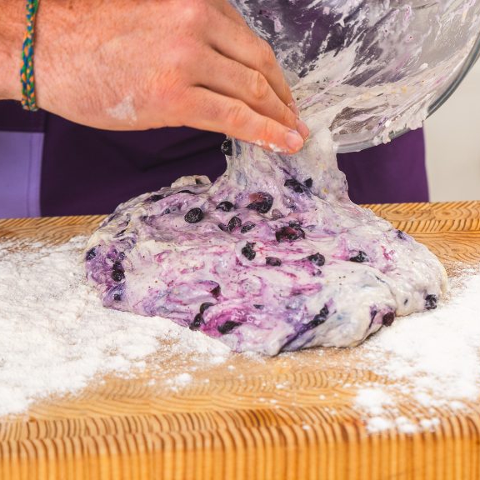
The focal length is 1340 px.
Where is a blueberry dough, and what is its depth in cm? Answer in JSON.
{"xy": [264, 256], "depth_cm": 105.7}
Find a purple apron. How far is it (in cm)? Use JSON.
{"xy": [84, 165], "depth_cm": 128.6}
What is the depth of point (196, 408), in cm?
91.8
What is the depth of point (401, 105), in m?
1.096
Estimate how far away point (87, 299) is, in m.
1.079
